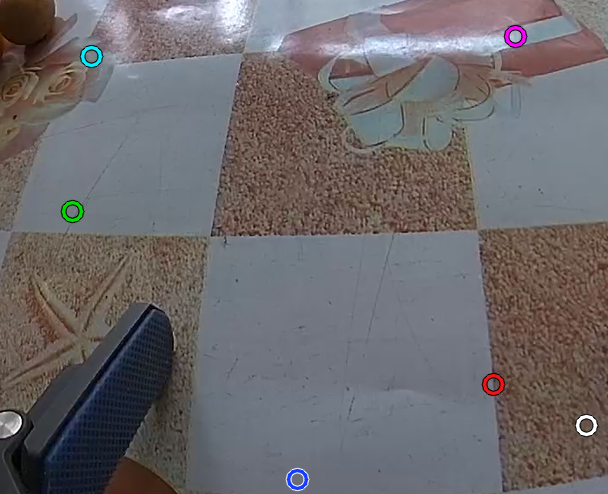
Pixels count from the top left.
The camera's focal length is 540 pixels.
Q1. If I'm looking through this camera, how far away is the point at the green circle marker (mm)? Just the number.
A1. 145

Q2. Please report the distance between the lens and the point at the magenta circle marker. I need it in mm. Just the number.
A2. 151

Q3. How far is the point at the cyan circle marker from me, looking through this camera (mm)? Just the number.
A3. 176

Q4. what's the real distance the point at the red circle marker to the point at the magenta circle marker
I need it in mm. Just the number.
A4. 110

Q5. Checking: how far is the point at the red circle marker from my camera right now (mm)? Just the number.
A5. 108

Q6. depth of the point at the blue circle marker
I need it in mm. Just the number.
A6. 106

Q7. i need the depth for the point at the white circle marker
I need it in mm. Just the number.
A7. 100

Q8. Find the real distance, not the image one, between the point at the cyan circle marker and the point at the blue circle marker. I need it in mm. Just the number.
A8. 154

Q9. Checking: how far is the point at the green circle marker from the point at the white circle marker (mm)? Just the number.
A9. 143

